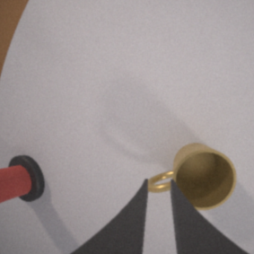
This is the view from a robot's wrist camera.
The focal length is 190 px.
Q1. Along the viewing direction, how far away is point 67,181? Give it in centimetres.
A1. 32.0 centimetres

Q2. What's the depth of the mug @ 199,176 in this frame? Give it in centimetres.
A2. 26.2 centimetres

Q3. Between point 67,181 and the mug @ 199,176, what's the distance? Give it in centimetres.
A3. 21.8 centimetres

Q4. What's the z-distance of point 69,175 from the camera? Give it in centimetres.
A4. 31.9 centimetres

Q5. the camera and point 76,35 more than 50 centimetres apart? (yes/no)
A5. no

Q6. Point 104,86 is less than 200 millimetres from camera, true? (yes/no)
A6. no

